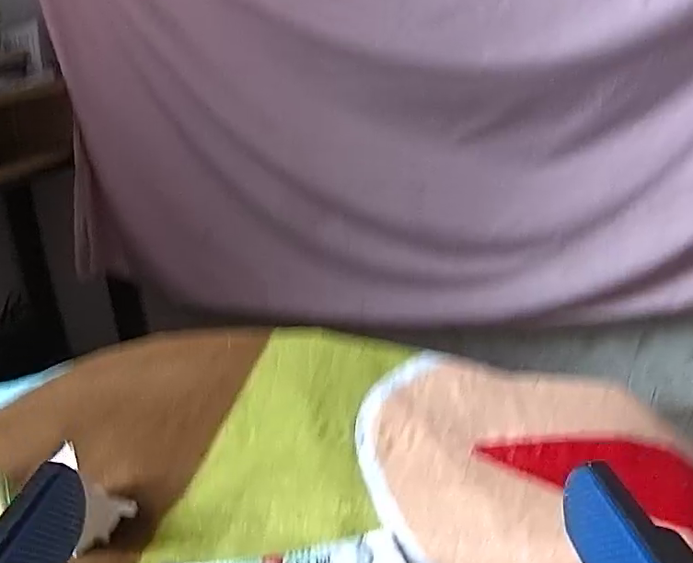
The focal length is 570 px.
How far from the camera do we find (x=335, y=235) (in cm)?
100.1

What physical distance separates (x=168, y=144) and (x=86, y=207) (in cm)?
21.5

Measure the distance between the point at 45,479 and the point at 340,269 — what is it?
935 millimetres

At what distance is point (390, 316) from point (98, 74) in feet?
2.370

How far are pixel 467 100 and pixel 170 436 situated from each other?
0.791 metres

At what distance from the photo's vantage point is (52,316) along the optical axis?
4.457ft

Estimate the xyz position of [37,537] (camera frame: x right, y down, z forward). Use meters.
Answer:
(-0.053, 0.044, 0.080)

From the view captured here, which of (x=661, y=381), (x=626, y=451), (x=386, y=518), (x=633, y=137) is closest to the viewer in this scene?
(x=386, y=518)

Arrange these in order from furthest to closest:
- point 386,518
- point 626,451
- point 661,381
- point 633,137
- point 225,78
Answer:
point 661,381
point 225,78
point 633,137
point 626,451
point 386,518

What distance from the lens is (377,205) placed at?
968 millimetres

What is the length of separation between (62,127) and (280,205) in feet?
1.571

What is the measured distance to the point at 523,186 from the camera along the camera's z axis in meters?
0.912

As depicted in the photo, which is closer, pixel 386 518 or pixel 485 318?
pixel 386 518

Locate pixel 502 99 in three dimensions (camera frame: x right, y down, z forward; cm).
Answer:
(25.6, -29.9, 87.2)

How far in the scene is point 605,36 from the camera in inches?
31.10

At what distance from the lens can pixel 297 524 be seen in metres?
0.197

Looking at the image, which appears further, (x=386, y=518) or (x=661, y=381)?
(x=661, y=381)

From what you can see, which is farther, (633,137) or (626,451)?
(633,137)

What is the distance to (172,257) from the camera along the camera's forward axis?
106.6cm

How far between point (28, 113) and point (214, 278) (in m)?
0.526

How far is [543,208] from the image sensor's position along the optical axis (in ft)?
2.995

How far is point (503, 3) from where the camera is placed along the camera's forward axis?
818 mm

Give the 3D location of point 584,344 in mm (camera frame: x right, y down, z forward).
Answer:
(474, 120, 1048)
